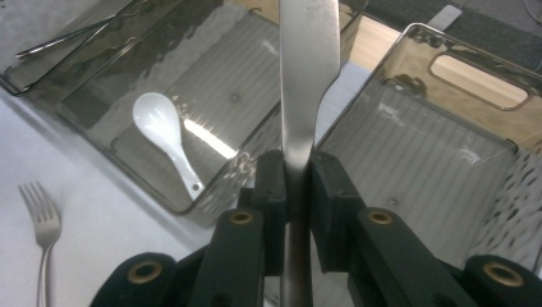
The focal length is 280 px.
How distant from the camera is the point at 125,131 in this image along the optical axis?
1.000 ft

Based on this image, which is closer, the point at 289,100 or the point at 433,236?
the point at 289,100

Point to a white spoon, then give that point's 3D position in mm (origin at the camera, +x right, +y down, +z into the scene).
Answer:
(161,134), at (-111, -19, 283)

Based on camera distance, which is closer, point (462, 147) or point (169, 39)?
point (462, 147)

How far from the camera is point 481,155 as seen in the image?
0.909ft

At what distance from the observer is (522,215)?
211 mm

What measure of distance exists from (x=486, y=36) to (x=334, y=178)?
3.812 feet

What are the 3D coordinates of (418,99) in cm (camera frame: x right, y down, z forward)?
(16.4, -6.0, 30.6)

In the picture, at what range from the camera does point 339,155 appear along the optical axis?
0.284 m

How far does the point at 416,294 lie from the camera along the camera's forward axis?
0.045 m

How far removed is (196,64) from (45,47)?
0.208 metres

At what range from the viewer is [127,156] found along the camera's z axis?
0.293m

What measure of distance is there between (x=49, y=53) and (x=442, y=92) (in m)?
0.476

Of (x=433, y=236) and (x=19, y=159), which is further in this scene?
(x=19, y=159)

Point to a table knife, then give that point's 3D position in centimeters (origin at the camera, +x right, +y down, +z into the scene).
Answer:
(309, 77), at (1.3, -2.6, 9.3)

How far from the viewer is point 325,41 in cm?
9.3

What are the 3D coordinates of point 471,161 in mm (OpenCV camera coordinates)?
(200, 8, 275)

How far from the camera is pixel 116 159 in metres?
0.290

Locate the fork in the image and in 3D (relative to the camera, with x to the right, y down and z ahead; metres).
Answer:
(45, 224), at (-0.220, 0.069, 0.269)

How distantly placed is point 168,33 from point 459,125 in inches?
13.37
